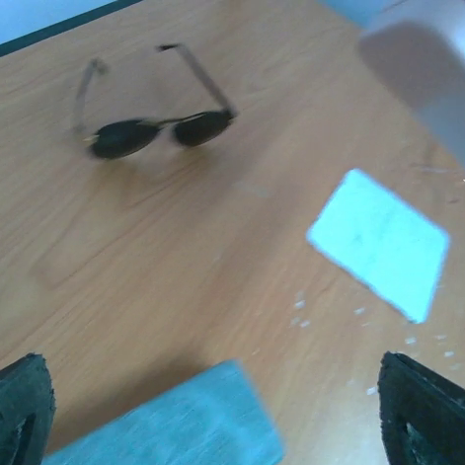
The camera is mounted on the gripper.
viewer distance to the blue-grey cloth near x=207, y=426 (m) = 0.219
the light-blue square cloth near x=367, y=231 ahead of fingertips along the tool axis (m) = 0.297
the light-blue square cloth near x=367, y=231 left or right of hand = right
jaw alignment to the blue-grey cloth near x=207, y=426 (m; count left and up as positive) = 0.002, -0.118
